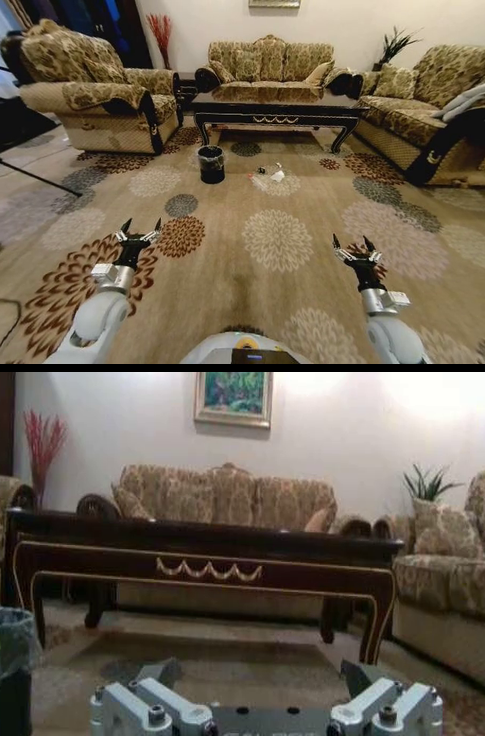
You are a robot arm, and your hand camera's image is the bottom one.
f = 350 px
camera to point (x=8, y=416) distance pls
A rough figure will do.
11 ft.
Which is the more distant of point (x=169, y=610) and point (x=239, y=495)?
Point (x=239, y=495).
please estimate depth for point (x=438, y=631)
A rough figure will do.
6 ft.
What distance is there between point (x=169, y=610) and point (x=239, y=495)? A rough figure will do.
4 ft.
